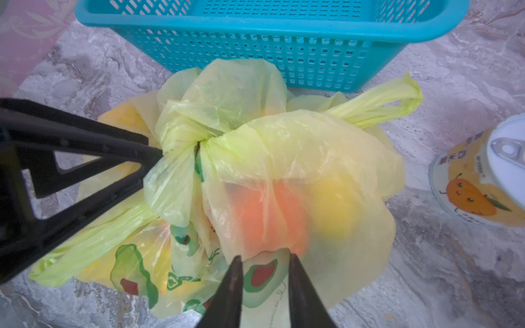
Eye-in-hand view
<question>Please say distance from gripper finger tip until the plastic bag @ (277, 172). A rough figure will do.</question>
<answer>46 mm</answer>
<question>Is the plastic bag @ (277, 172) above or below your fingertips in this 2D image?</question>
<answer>above</answer>
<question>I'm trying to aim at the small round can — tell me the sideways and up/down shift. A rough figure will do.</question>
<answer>161 mm right / 18 mm up</answer>
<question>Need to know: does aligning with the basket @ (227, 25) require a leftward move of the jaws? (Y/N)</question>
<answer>Y</answer>
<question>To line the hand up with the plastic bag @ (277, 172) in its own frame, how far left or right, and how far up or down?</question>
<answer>9 mm right / 33 mm up</answer>
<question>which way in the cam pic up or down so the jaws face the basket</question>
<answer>up</answer>
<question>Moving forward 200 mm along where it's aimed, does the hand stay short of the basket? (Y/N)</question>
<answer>N</answer>
